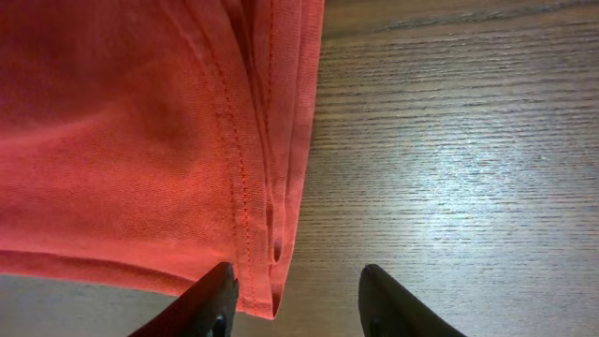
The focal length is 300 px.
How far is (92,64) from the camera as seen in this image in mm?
103

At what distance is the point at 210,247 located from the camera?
0.450 feet

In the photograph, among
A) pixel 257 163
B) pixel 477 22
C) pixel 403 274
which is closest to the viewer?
pixel 477 22

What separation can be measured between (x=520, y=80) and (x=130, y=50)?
0.130 meters

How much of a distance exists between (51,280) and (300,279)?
0.480ft

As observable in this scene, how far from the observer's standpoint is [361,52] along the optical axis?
99 mm

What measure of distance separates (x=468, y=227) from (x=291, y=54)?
0.105 m

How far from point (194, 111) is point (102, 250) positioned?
0.309 ft

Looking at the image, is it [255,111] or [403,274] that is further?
[403,274]

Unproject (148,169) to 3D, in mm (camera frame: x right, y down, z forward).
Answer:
(-62, 1, 127)

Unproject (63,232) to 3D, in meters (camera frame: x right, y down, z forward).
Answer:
(-0.116, 0.032, 0.149)

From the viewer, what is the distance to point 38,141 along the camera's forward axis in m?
0.126

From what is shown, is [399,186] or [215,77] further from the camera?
[399,186]

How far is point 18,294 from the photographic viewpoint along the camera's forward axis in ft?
0.604

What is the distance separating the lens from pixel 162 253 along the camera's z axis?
0.474 ft

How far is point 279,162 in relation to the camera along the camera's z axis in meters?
0.118

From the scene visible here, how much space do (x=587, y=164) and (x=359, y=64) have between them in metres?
0.095

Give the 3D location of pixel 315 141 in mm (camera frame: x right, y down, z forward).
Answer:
(7, -10, 116)

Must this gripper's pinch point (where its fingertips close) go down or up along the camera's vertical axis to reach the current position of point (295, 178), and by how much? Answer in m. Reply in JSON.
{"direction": "up", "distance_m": 0.031}

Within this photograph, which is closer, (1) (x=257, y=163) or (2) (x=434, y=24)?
(2) (x=434, y=24)

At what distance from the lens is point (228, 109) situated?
10.8cm

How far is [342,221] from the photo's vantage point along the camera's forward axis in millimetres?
136

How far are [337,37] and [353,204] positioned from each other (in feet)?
0.221

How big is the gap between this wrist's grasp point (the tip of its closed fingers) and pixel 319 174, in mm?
44

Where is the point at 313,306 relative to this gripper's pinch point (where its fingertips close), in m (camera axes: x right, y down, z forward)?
(0.009, 0.043, 0.074)

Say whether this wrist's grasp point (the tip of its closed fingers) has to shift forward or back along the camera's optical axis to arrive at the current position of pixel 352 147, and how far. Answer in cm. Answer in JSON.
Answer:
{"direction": "forward", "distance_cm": 2.2}

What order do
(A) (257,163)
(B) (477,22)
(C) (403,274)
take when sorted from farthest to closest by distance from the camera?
(C) (403,274)
(A) (257,163)
(B) (477,22)
